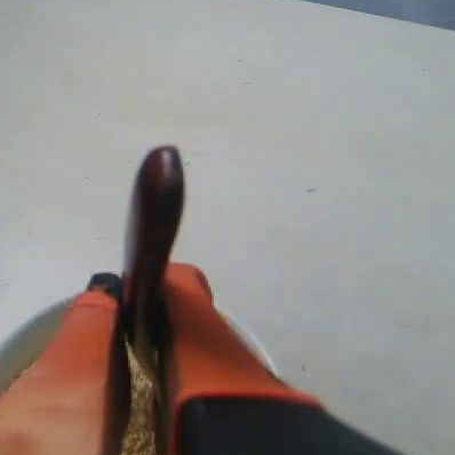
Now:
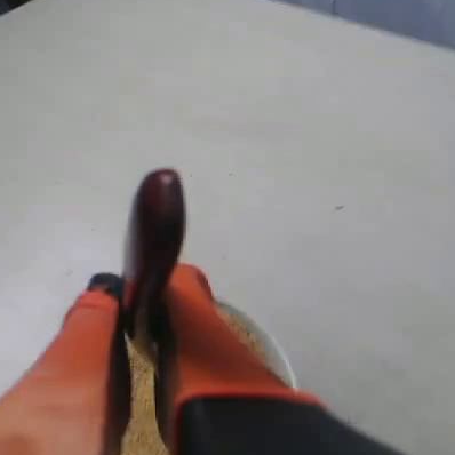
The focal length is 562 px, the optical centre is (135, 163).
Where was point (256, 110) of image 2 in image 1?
[217, 90]
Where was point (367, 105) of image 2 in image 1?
[336, 78]
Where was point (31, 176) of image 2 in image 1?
out of view
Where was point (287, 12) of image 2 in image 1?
out of view
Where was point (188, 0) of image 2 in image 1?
out of view
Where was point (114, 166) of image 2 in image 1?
[63, 158]
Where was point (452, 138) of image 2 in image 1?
[430, 105]
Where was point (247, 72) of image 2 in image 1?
[205, 54]
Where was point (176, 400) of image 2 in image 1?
on the gripper
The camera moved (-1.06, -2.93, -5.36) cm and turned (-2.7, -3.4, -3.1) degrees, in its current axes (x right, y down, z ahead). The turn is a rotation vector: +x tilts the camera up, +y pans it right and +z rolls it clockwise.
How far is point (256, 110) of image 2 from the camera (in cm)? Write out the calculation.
Same point in image 1: (217, 90)
Lens distortion: small
With the camera's turn undone = (217, 90) rotated by (2.7, 3.4, 3.1) degrees = (257, 68)
Shift in y = 68 - 110 = -42 px
Pixels from centre = 68 - 163 = -95 px
Depth = (focal length × move down - pixels from centre × move ahead) / shift = (562 × (-2.93) - (-95) × (-5.36)) / (-42) = (-1646.66 - 509.2) / (-42) = -2155.86 / (-42) = 51.3 cm
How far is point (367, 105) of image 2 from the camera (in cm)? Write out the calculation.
Same point in image 1: (336, 78)
Lens distortion: small
With the camera's turn undone = (336, 78) rotated by (2.7, 3.4, 3.1) degrees = (381, 61)
Shift in y = 61 - 105 = -44 px
Pixels from centre = 61 - 163 = -102 px
Depth = (focal length × move down - pixels from centre × move ahead) / shift = (562 × (-2.93) - (-102) × (-5.36)) / (-44) = (-1646.66 - 546.72) / (-44) = -2193.38 / (-44) = 49.8 cm
